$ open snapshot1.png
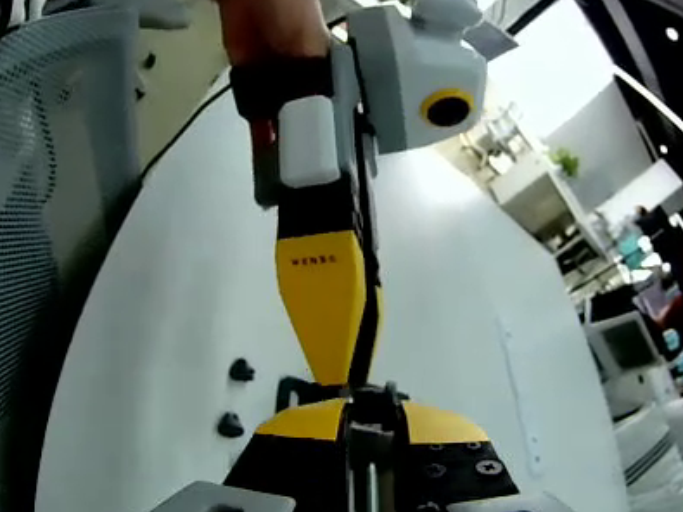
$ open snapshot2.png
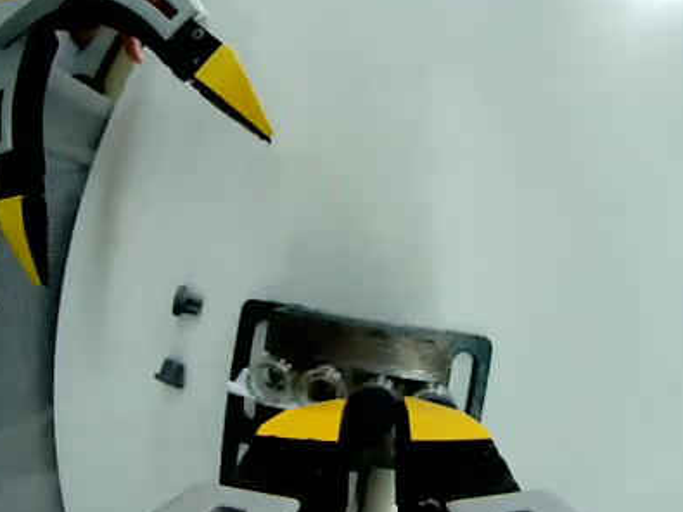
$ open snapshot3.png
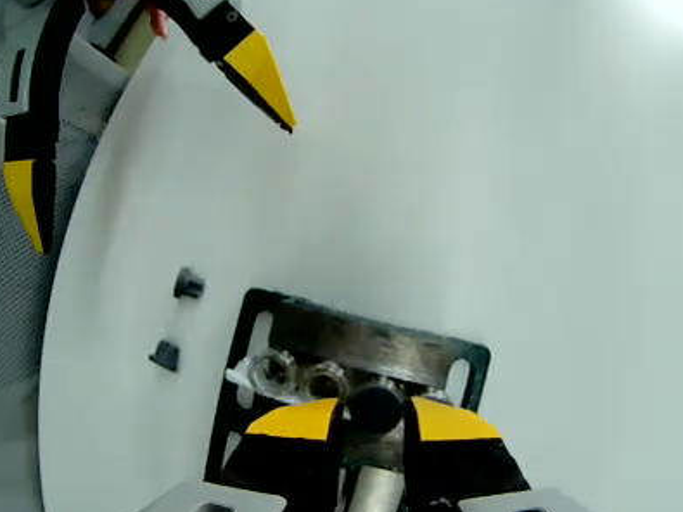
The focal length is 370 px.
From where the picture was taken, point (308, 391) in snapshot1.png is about 11.5 inches away.
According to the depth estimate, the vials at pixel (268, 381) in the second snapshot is 5.8 inches from the camera.
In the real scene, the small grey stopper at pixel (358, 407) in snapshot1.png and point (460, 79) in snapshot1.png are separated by 5.8 inches, point to point.
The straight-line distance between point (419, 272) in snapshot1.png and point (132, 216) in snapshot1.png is 15.0 inches.
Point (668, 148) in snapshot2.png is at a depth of 7.5 inches.
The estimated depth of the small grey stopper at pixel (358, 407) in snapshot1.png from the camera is 4.8 inches.
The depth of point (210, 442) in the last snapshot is 7.4 inches.
